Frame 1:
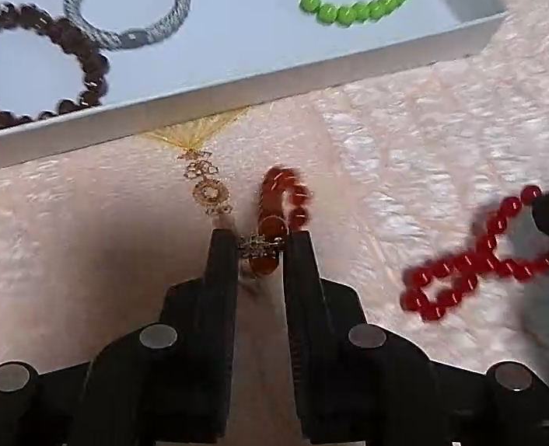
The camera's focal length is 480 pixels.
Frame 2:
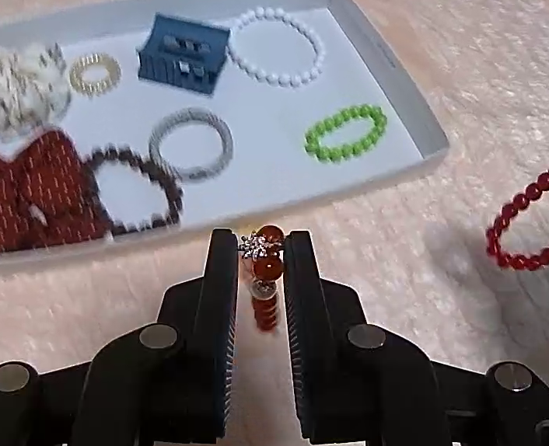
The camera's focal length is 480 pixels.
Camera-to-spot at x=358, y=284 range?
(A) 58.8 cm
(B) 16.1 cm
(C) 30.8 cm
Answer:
(C) 30.8 cm
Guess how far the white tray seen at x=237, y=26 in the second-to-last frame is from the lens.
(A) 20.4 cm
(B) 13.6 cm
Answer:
(A) 20.4 cm
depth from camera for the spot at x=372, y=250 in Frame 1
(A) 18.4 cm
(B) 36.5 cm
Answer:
(A) 18.4 cm
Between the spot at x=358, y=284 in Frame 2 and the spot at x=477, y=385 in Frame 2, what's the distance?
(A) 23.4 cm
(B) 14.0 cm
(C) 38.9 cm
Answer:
(A) 23.4 cm
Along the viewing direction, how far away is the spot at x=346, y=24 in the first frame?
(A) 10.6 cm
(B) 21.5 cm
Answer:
(B) 21.5 cm
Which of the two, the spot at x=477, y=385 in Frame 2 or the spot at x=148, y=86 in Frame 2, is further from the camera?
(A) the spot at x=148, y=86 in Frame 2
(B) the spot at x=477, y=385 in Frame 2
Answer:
(A) the spot at x=148, y=86 in Frame 2
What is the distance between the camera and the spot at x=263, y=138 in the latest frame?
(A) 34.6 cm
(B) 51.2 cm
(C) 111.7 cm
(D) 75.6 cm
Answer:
(A) 34.6 cm
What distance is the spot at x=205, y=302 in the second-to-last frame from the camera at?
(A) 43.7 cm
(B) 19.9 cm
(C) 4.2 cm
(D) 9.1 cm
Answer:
(D) 9.1 cm
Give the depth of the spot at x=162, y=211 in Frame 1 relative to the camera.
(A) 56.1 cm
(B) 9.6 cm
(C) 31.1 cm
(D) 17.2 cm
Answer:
(D) 17.2 cm
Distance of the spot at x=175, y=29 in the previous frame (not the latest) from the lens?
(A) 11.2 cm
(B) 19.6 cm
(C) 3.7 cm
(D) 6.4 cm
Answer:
(B) 19.6 cm
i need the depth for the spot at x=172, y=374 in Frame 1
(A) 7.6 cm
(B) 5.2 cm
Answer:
(A) 7.6 cm
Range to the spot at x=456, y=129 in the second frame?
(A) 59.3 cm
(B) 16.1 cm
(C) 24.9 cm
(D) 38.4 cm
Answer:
(D) 38.4 cm
